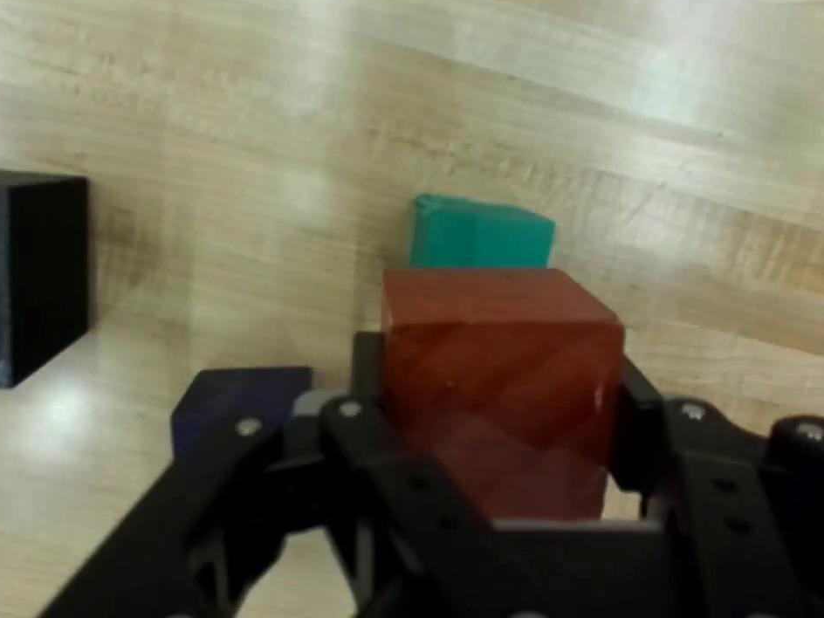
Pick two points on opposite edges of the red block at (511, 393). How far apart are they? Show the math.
True span ≈ 5.1 cm
Edge pixels: (383, 392), (617, 395)
Span in pixels = √((617 − 383)² + (395 − 392)²) = 234 px
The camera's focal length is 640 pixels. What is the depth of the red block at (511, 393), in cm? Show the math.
Depth = focal length × true span / span in pixels = 640 × 5.1 / 234 = 13.9 cm
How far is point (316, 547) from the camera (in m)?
0.310
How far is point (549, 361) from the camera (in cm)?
13.5
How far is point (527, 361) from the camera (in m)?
0.135
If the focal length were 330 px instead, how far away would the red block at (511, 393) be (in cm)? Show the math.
Depth = focal length × true span / span in pixels = 330 × 5.1 / 234 = 7.2 cm
